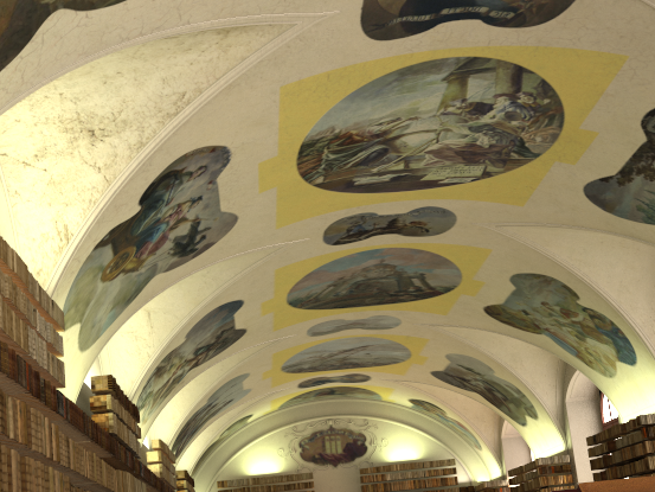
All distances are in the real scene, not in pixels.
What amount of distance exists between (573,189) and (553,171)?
0.68m

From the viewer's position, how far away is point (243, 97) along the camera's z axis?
12.6m

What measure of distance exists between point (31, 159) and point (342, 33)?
12.5 ft

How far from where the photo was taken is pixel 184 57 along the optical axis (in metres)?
11.4

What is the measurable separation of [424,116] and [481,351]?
45.8 ft

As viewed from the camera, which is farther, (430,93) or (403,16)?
(430,93)

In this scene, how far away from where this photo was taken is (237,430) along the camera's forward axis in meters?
37.4

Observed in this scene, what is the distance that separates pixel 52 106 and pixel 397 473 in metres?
27.4

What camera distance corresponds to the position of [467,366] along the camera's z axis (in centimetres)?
2979

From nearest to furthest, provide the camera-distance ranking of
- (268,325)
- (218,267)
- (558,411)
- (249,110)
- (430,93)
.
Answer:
(249,110), (430,93), (218,267), (268,325), (558,411)

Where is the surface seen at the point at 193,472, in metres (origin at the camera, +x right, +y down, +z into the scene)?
(-4.69, 7.93, 36.19)

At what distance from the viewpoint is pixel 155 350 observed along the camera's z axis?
19943 mm

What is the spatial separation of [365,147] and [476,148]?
1.76m

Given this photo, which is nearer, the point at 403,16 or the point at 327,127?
the point at 403,16

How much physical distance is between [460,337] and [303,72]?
619 inches

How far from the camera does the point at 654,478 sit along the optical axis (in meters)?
7.25

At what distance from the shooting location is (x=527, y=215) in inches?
730

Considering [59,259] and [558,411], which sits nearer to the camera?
[59,259]

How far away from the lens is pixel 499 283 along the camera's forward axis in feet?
73.5

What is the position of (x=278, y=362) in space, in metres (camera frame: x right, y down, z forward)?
(-1.36, 3.25, 29.21)

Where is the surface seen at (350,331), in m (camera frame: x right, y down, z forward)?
(0.59, 2.24, 27.53)

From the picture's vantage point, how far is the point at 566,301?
2186 centimetres

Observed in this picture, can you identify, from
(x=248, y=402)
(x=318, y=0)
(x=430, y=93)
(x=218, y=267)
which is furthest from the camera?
(x=248, y=402)
